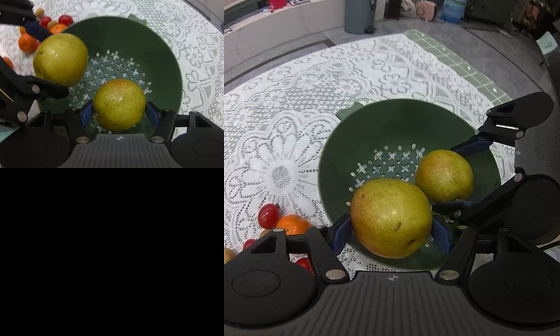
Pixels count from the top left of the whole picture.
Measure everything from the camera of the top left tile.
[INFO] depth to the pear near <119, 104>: 5 inches
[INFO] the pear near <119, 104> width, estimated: 2 inches
